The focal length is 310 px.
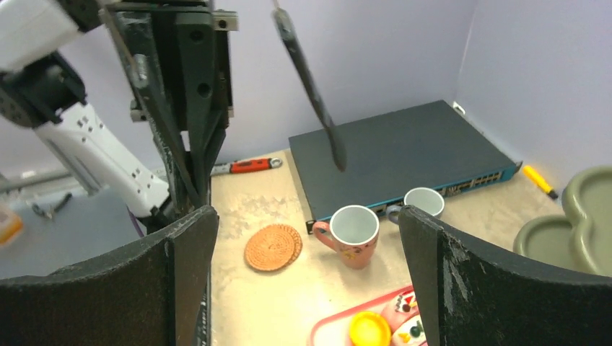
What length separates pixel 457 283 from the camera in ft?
0.308

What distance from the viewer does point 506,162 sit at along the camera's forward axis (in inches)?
26.15

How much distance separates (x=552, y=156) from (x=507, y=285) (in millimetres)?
742

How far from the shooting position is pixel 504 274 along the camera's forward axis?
0.238ft

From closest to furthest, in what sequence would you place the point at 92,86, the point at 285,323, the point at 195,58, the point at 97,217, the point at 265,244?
1. the point at 195,58
2. the point at 285,323
3. the point at 265,244
4. the point at 92,86
5. the point at 97,217

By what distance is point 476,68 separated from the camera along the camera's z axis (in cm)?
81.3

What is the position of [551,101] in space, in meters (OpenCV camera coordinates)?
(0.485, -0.156, 0.628)

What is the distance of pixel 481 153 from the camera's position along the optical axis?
2.270 ft

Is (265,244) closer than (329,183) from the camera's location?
Yes

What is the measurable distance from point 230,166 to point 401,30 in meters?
0.546

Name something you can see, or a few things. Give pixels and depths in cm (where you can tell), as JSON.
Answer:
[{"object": "orange mug", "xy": [353, 232], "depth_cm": 56.3}, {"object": "dark flat box", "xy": [404, 148], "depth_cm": 73.5}, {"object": "small grey mug", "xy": [423, 202]}]

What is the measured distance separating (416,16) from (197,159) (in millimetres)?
729

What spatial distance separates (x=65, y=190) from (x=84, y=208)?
0.121 m

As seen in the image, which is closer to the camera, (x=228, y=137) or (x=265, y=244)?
(x=265, y=244)

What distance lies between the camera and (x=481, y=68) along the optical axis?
2.604ft

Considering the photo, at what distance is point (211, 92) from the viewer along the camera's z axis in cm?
20.7

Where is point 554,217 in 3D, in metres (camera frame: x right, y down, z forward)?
(0.345, 0.056, 0.440)

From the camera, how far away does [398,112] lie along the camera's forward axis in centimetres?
83.9
